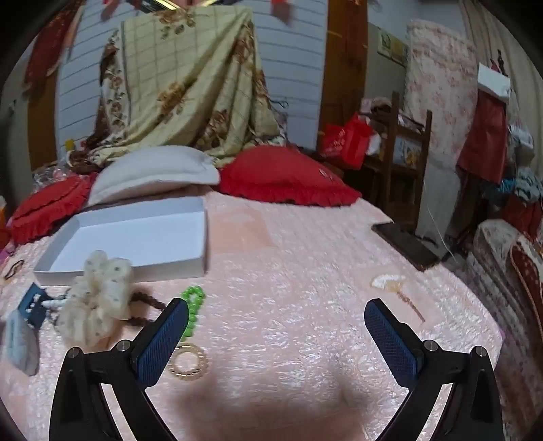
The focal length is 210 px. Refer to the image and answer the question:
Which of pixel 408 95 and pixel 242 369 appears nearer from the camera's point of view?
pixel 242 369

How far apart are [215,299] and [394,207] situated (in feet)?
3.768

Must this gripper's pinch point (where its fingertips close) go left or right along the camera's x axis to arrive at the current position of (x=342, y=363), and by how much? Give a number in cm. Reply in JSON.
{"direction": "right", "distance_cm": 6.8}

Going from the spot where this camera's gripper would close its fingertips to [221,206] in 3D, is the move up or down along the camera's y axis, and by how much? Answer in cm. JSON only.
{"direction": "up", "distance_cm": 11.0}

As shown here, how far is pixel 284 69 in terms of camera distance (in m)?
0.955

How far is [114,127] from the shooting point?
75.5 cm

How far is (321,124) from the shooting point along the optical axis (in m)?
1.209

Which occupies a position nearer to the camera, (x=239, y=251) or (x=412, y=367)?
(x=412, y=367)

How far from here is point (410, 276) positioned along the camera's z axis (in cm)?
29.3

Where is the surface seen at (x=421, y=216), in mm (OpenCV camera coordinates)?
(1029, -168, 1187)

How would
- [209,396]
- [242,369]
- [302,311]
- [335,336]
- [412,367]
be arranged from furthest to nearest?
[302,311] → [335,336] → [242,369] → [209,396] → [412,367]

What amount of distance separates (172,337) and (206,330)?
13.1 cm

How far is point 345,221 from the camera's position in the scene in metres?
0.441

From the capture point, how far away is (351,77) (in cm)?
104.2

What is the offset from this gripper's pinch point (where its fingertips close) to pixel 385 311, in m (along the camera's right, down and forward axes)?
(0.052, -0.002, -0.043)

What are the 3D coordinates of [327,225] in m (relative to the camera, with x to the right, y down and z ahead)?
(0.110, -0.031, 0.418)

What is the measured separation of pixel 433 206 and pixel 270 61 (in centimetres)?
145.0

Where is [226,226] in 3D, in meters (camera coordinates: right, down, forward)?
(-0.086, -0.027, 0.377)

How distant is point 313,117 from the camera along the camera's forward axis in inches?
46.27

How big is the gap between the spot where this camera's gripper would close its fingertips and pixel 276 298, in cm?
12.5

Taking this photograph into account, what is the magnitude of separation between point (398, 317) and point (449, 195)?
4.841 ft

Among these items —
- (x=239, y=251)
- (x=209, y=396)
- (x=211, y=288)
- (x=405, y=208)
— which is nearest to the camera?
(x=209, y=396)

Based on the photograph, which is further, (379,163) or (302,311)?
(379,163)

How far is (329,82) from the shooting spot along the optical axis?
1.045 m

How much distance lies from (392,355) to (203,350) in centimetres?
17.5

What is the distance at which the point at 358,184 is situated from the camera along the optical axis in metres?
1.143

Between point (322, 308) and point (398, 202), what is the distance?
1202 mm
